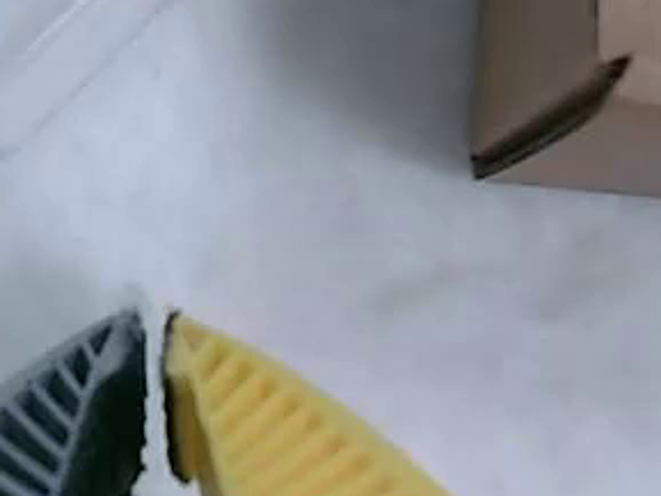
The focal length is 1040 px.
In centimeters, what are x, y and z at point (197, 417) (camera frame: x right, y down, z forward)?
(-1.5, 1.9, 11.9)

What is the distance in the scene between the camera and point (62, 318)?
176 mm

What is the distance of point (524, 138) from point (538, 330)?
43 millimetres

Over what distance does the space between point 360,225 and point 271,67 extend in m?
0.032

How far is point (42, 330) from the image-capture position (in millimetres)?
175

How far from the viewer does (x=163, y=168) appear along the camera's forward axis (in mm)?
178

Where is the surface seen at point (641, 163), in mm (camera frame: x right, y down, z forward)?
(45, -13, 159)

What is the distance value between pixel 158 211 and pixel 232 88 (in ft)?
0.083

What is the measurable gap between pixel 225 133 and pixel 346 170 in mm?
22

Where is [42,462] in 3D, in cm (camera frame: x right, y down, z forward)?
(-3.0, 2.3, 11.0)

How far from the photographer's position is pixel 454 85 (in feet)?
0.607

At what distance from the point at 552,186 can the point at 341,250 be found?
37 mm

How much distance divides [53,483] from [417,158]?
9.9 centimetres

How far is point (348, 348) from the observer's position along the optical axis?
182 millimetres

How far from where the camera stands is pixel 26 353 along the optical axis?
0.175m

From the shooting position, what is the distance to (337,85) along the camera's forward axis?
18.2 cm

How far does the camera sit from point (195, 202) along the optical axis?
0.179m

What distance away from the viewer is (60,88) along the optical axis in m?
0.176
